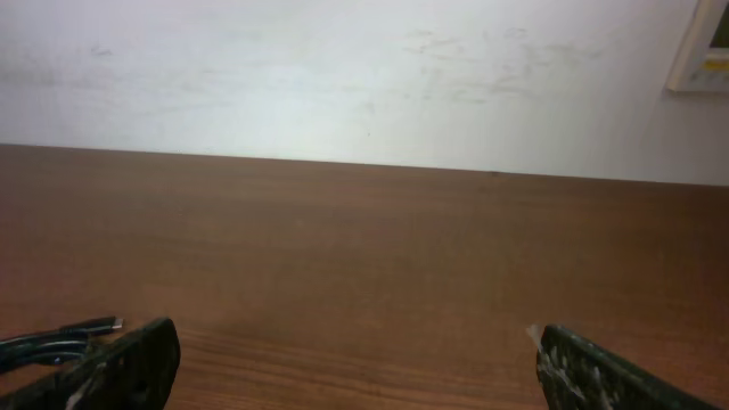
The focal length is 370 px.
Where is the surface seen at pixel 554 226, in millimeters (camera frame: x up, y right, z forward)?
(-28, 245, 467)

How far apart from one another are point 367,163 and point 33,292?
458mm

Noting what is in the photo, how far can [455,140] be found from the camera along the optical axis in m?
0.59

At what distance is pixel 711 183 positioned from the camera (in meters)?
0.57

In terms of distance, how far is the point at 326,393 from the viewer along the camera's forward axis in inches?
10.54

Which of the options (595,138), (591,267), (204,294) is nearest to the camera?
(204,294)

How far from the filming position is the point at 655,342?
308mm

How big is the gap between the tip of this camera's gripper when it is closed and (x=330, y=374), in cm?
21.1

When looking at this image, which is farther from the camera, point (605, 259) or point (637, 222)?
point (637, 222)

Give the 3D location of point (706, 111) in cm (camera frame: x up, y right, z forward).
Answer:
(13.3, 49.4, 52.5)

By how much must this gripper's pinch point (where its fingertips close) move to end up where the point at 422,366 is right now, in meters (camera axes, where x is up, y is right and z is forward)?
(-0.092, 0.048, 0.193)

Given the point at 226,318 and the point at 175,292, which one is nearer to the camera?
the point at 226,318

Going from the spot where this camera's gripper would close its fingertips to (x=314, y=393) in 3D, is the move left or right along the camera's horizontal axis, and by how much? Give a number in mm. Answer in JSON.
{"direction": "left", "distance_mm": 34}

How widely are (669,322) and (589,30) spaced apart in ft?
1.26

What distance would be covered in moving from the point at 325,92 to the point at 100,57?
1.254ft

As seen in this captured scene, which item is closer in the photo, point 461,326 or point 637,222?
point 461,326

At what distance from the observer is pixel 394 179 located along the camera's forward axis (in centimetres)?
58.4

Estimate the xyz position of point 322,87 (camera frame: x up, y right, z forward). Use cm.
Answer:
(18.5, -6.1, 58.4)

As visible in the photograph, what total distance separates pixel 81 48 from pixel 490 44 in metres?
0.65

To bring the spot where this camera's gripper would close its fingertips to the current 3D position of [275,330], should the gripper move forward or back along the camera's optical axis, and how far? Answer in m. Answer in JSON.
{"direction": "forward", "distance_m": 0.224}

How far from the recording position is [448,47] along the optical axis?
53.2 cm

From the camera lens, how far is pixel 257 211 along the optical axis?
0.50 metres

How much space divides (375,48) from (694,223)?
0.49 m

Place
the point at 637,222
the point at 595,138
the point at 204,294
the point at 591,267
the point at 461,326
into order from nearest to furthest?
the point at 461,326 → the point at 204,294 → the point at 591,267 → the point at 637,222 → the point at 595,138

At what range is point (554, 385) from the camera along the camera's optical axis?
3.42 inches

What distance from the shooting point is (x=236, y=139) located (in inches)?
25.47

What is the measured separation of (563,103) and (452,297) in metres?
0.37
